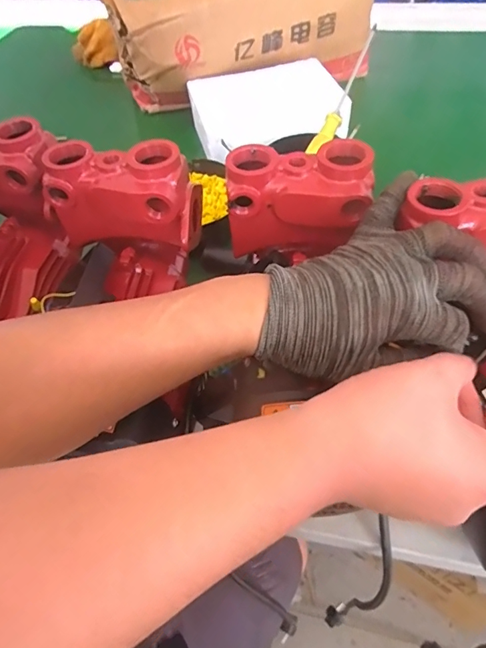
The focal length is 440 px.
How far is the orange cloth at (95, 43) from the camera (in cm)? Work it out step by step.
Opposite edges: (96, 18), (96, 68)
Physical size ≈ 10.1 cm
Size in the image = 68 - 18 = 50 px
Distance = focal length * physical size / size in the image = 440 * 10.1 / 50 = 88.9 cm
